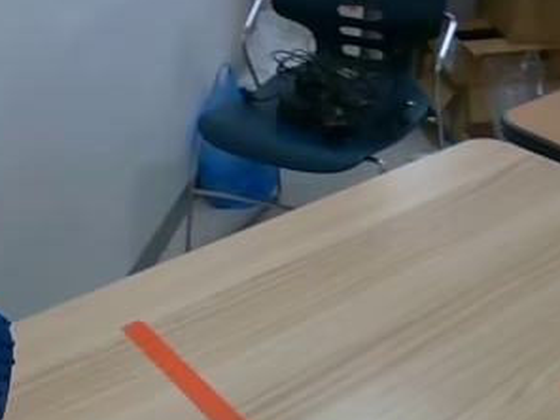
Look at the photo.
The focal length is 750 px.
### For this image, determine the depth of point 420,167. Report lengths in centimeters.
Point 420,167 sits about 85.9 cm away.

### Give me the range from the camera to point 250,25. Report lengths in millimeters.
2133 mm or so.

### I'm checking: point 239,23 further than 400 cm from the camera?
no

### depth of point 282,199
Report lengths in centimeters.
It's about 222.3 cm away.

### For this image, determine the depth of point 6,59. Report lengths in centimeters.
121.6 cm or so.

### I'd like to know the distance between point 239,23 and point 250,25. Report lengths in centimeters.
I get 18.3 cm.

